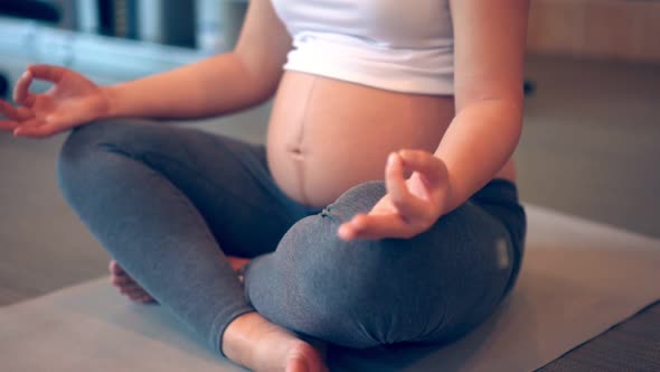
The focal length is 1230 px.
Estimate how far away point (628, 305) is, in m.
1.870
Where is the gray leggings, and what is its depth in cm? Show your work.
Position in the image: (286, 240)
Endpoints: (62, 186), (505, 294)
Size in pixels = sqrt((505 - 62)**2 + (294 - 186)**2) = 456 px
Actual size ~ 62.0 cm
Depth = focal length * actual size / size in pixels = 1230 * 62.0 / 456 = 167.2 cm
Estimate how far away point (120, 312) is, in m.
1.820
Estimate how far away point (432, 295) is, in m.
1.495
